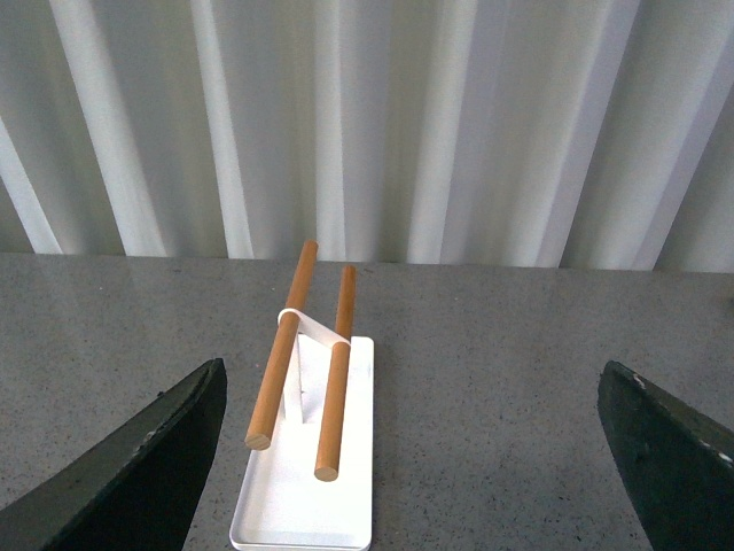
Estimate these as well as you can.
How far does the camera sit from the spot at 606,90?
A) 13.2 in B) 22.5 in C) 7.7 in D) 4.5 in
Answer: B) 22.5 in
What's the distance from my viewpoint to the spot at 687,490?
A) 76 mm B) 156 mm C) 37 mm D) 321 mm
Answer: A) 76 mm
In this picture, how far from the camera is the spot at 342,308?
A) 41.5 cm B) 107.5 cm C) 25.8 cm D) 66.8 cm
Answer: A) 41.5 cm
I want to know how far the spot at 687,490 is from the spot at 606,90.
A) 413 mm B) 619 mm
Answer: B) 619 mm
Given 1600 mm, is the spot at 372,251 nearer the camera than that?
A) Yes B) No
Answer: A) Yes
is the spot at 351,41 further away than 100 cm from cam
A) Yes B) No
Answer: B) No
